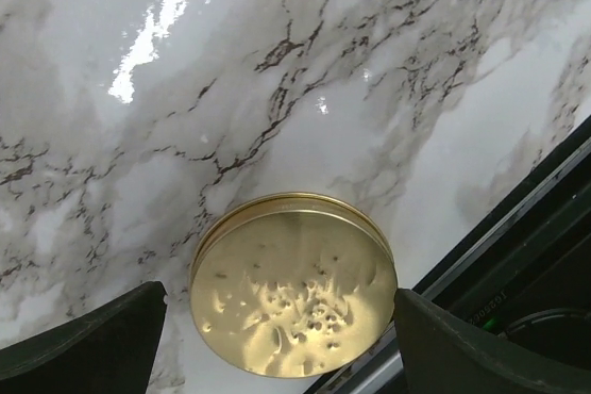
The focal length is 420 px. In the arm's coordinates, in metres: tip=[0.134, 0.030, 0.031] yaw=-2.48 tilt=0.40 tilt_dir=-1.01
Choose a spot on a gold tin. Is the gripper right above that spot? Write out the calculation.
Gold tin: pixel (294, 282)
Spot straight below the gripper: (276, 282)
Gap right in the image ≈ 0.007 m
Gap up in the image ≈ -0.001 m
Image right, in the arm's axes = (cos(yaw), sin(yaw)) = (cos(-2.48), sin(-2.48)) = (-0.789, -0.614)
Image up, in the arm's axes = (-sin(yaw), cos(yaw)) = (0.614, -0.789)
Move = gap right × image right + gap up × image up = 0.007 × (-0.789, -0.614) + (-0.001) × (0.614, -0.789) = (-0.006, -0.004) m
New position = tip + move = (0.134, 0.030) + (-0.006, -0.004) = (0.128, 0.026) m
Length of the move = √((-0.006)² + (-0.004)²) = 0.007 m
Lined up (within 0.02 m)? 0.007 < 0.02, so yes
